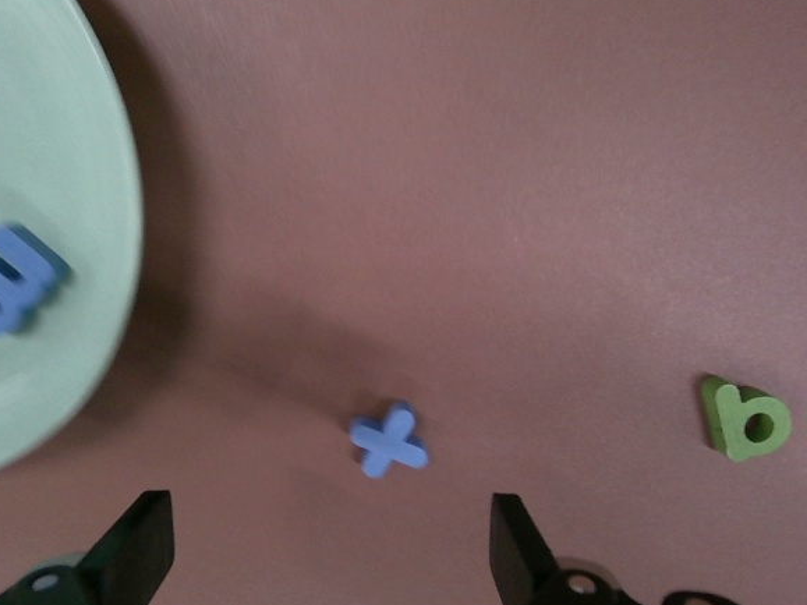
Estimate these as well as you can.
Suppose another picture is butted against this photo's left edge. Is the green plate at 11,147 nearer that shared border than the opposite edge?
yes
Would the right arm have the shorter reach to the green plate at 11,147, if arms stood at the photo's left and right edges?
no
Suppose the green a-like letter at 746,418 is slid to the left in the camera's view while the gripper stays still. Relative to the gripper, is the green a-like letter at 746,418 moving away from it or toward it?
toward it
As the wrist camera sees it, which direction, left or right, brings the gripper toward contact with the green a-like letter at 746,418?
right
